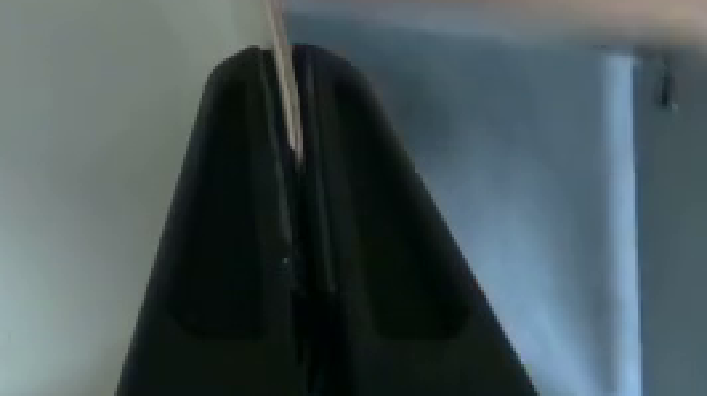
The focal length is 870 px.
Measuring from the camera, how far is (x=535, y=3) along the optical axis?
0.19 m

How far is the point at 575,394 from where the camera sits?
3.259ft

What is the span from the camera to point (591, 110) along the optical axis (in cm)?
95.2

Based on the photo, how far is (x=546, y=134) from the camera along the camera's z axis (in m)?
0.96

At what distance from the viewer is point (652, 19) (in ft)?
0.61

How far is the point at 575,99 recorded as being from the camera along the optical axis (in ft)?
3.12

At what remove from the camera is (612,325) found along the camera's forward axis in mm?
977

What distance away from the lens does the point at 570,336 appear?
98.5cm
